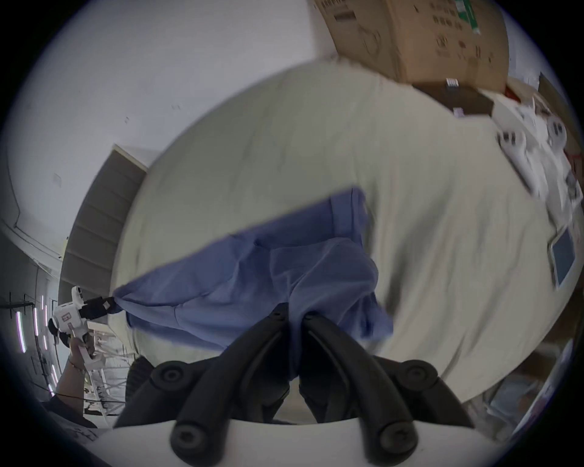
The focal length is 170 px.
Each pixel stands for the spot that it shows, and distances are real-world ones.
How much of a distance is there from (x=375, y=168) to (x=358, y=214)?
80 millimetres

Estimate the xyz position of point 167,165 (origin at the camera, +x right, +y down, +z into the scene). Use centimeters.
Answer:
(-56.2, -30.9, 61.2)

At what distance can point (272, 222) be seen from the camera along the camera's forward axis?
0.777 ft

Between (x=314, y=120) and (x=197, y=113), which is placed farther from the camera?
(x=197, y=113)

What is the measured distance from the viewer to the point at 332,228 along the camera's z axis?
0.200 meters

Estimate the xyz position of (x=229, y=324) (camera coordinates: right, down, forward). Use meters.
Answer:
(-0.084, 0.123, 0.204)

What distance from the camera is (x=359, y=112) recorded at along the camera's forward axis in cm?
26.6

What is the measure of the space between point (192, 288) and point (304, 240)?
0.208 m

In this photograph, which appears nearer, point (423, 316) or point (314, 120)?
point (423, 316)

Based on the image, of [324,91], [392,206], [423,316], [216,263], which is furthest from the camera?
[324,91]

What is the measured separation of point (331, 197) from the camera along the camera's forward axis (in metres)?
0.215

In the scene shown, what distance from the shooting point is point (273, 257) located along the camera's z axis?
0.696 feet

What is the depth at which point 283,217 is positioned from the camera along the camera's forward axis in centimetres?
23.5

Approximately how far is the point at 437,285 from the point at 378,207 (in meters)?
0.112

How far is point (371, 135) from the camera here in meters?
0.234

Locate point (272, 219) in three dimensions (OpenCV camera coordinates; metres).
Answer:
(-0.027, -0.021, 0.242)

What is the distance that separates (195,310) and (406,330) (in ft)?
0.940

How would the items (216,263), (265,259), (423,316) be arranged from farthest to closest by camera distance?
(216,263) > (265,259) > (423,316)

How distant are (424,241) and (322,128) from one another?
0.258m

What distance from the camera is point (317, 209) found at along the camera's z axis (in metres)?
0.218

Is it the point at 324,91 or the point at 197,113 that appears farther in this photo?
the point at 197,113

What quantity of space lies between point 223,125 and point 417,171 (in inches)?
23.12

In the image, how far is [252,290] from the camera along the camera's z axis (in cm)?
21.0
